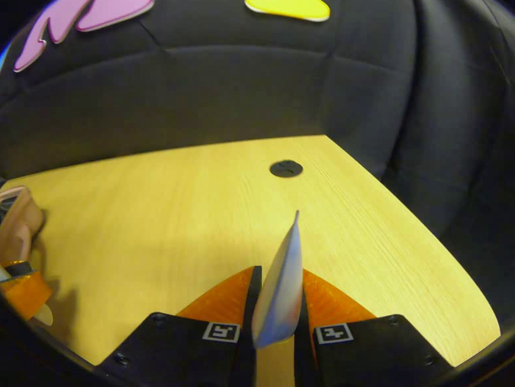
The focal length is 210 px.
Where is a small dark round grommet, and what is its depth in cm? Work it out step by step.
Pixel: (285, 168)
Edge pixels: (270, 169), (302, 169)
Span in pixels = 302 - 270 = 32 px
True span ≈ 5.4 cm
Distance from the camera = focal length · true span / span in pixels = 210 · 5.4 / 32 = 35.4 cm
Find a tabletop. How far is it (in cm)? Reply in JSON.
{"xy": [166, 215], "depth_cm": 24.8}
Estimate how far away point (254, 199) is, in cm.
28.0
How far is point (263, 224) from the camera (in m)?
0.239
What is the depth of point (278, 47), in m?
0.305
